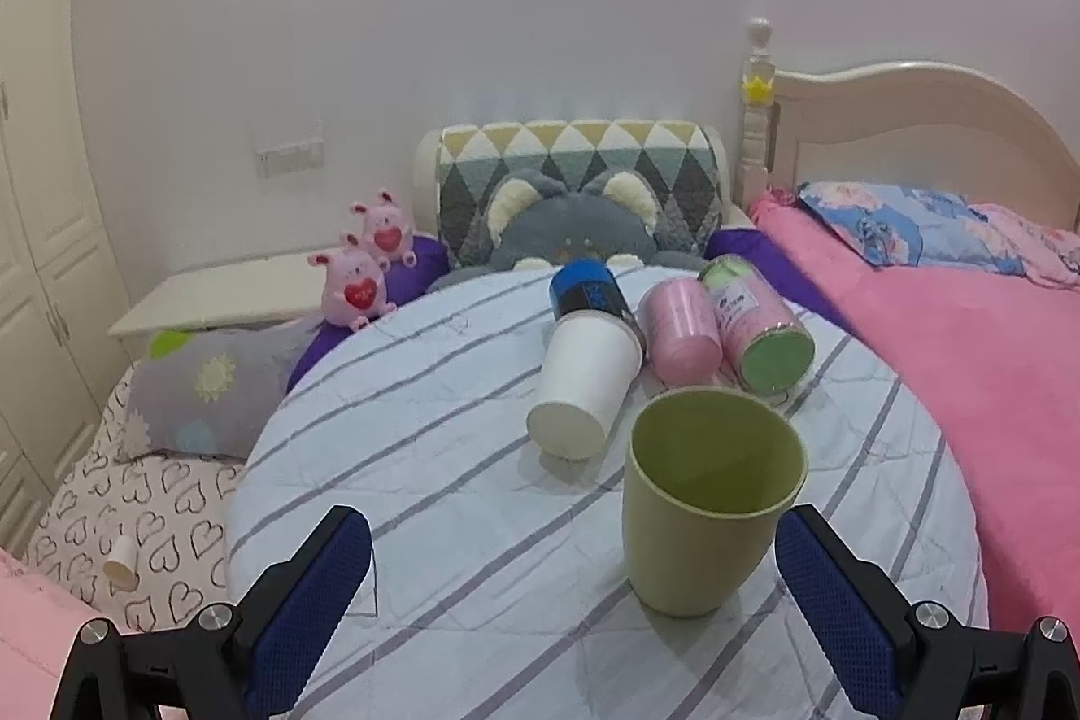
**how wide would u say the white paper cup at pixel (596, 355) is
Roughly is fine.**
6 cm.

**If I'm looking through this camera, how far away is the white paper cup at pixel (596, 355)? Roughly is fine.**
34 cm.

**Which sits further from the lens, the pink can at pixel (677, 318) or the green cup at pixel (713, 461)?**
The pink can.

